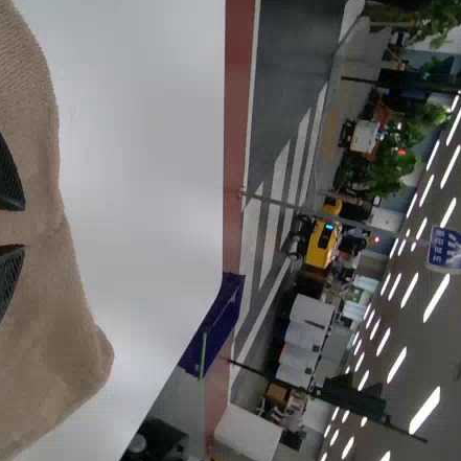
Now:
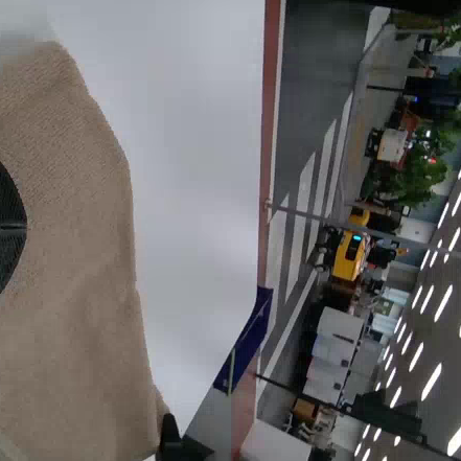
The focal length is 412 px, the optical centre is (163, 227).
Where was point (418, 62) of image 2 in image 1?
[391, 55]
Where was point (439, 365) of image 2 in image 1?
[404, 349]
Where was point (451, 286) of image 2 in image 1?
[417, 274]
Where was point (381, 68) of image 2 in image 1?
[355, 60]
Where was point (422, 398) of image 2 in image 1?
[388, 381]
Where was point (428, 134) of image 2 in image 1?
[399, 126]
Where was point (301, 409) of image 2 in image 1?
[274, 393]
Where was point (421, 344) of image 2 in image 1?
[388, 329]
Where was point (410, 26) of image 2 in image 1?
[384, 19]
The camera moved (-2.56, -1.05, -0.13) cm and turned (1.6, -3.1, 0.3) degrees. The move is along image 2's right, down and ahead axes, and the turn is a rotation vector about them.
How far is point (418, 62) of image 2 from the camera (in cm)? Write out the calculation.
In image 1: (391, 55)
Lens distortion: small
Without the rotation = (391, 55) rotated by (-1.6, 3.1, -0.3) degrees = (417, 62)
Disparity in x = 417 - 418 = -1 px, too small to triangulate
Estimated depth ≈ 855.4 cm
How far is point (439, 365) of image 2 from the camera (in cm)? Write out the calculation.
In image 1: (404, 349)
Lens distortion: small
Without the rotation = (404, 349) rotated by (-1.6, 3.1, -0.3) degrees = (438, 365)
Disparity in x = 438 - 439 = -1 px, too small to triangulate
Estimated depth ≈ 688.0 cm
